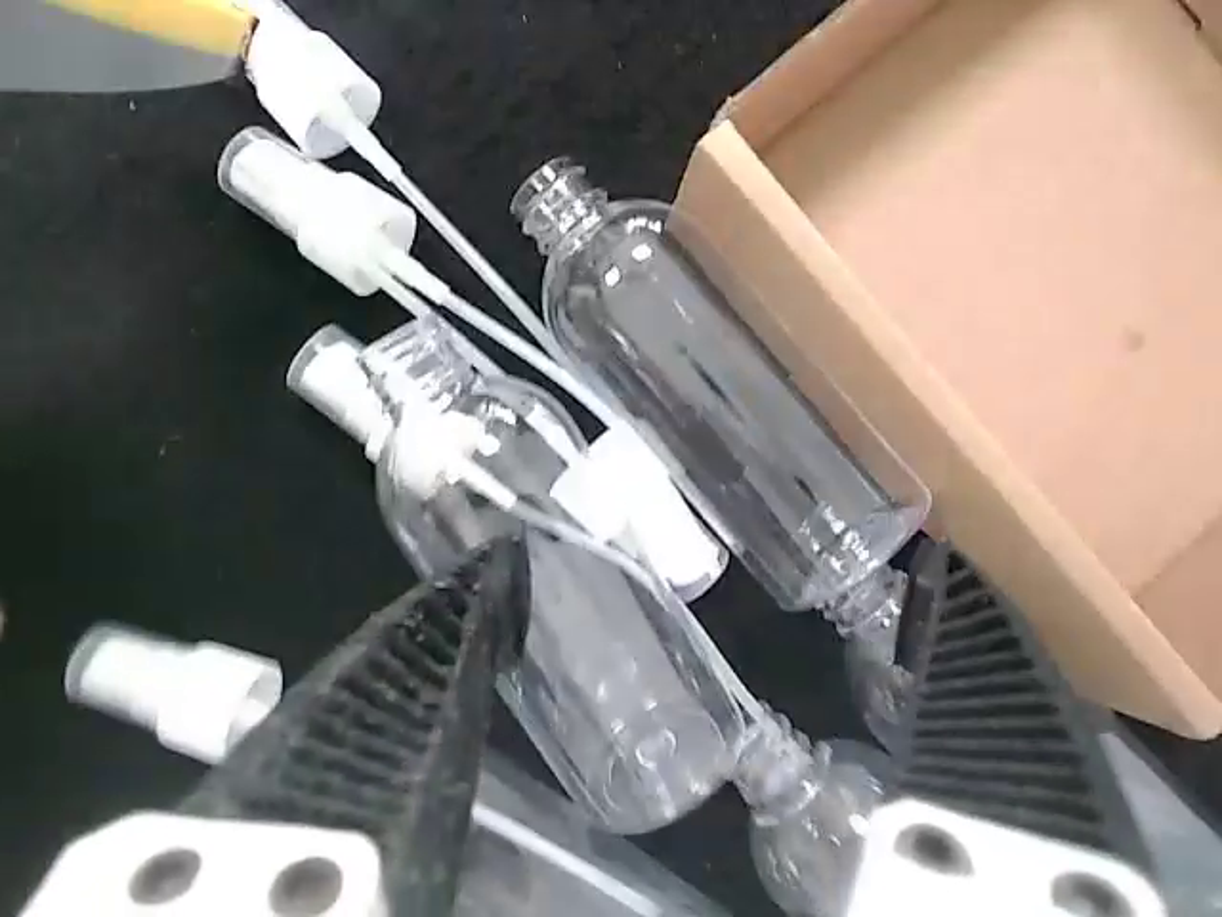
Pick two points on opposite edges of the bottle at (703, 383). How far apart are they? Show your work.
Actual size: about 11.6 cm
Edges: (523, 186), (872, 568)
Apparent size = sqrt((872 - 523)^2 + (568 - 186)^2) = 517 px
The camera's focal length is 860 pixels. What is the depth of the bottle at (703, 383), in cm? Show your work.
Distance from the camera = focal length * actual size / apparent size = 860 * 11.6 / 517 = 19.3 cm
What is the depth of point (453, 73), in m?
0.22
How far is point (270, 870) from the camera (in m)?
0.07
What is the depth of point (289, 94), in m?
0.20
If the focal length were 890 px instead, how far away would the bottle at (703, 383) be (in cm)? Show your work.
Distance from the camera = focal length * actual size / apparent size = 890 * 11.6 / 517 = 20.0 cm
